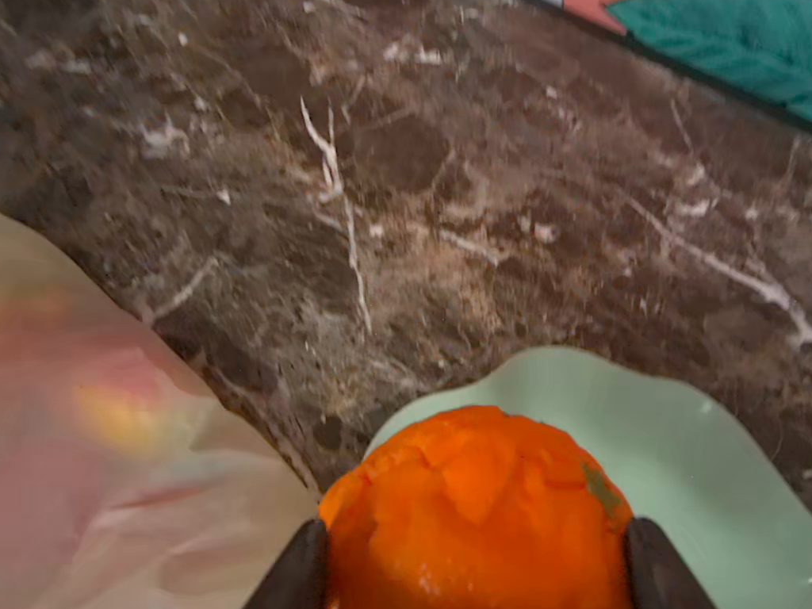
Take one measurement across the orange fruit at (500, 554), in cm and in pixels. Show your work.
Actual span ≈ 4.6 cm
Opposite edges: (329, 554), (623, 554)
Apparent span = 623 - 329 = 294 px
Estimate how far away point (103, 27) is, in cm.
39.5
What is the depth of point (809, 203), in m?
0.374
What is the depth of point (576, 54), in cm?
41.5
